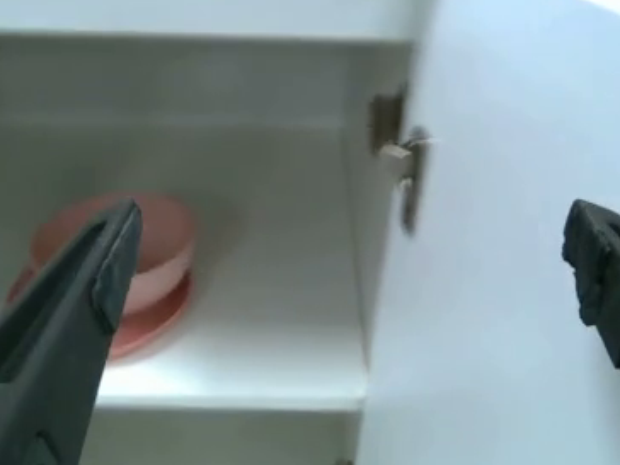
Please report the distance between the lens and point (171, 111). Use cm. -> 74.7 cm
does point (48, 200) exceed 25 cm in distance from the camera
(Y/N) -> Y
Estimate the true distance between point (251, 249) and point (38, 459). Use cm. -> 47.6 cm
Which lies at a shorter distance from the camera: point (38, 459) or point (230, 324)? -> point (38, 459)
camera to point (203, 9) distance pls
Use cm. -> 21.4 cm
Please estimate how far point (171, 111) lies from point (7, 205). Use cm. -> 24.2 cm
